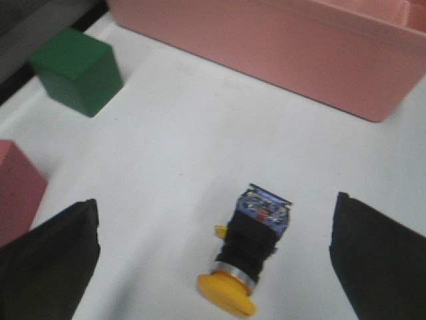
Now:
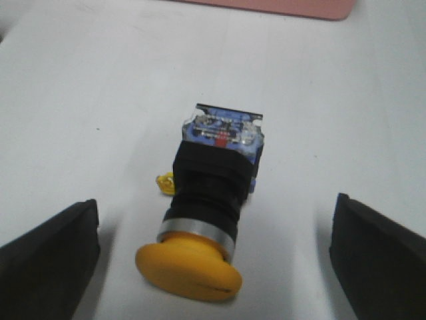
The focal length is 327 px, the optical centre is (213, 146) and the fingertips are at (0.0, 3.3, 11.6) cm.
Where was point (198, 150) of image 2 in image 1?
[244, 219]
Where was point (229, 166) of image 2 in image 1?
[263, 236]
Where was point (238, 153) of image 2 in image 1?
[270, 229]
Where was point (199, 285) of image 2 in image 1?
[228, 304]
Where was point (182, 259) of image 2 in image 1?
[223, 289]
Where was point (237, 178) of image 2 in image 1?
[266, 245]
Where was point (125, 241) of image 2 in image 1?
[187, 261]
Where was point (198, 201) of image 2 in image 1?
[239, 254]
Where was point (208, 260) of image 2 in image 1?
[237, 294]
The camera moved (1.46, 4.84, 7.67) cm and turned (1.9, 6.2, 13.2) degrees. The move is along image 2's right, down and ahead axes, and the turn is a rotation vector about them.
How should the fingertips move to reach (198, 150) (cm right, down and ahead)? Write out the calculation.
Match in image 1: (244, 219)
Lens distortion: small
Corrected for the turn = (244, 219) rotated by (-1.9, -6.2, -13.2) degrees = (226, 225)
Parallax in y = 225 - 150 = 75 px
Pixels from centre = 225 - 146 = 79 px
Depth = (focal length * move down - pixels from centre * move ahead) / parallax = (327 * 4.84 - 79 * 7.67) / 75 = (1582.68 - 605.93) / 75 = 976.75 / 75 = 13.0 cm
Right of the camera = (x - centre x) * depth / focal length = (198 - 213) * 13.0 / 327 = -0.6 cm
Down from the camera = (y - centre y) * depth / focal length = (150 - 146) * 13.0 / 327 = 0.2 cm
Offset = (right, down, depth) - fingertips = (-0.6, 0.2, 13.0) - (0.0, 3.3, 11.6) = (-0.6, -3.1, 1.4) cm
Between the fingers? no
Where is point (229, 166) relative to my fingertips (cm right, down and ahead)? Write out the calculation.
Match in image 1: (263, 236)
Lens distortion: small
Corrected for the turn = (263, 236) rotated by (-1.9, -6.2, -13.2) degrees = (248, 237)
Parallax in y = 237 - 166 = 71 px
Pixels from centre = 237 - 146 = 91 px
Depth = (focal length * move down - pixels from centre * move ahead) / parallax = (327 * 4.84 - 91 * 7.67) / 71 = (1582.68 - 697.97) / 71 = 884.71 / 71 = 12.5 cm
Right of the camera = (x - centre x) * depth / focal length = (229 - 213) * 12.5 / 327 = 0.6 cm
Down from the camera = (y - centre y) * depth / focal length = (166 - 146) * 12.5 / 327 = 0.8 cm
Offset = (right, down, depth) - fingertips = (0.6, 0.8, 12.5) - (0.0, 3.3, 11.6) = (0.6, -2.5, 0.9) cm
Between the fingers? no
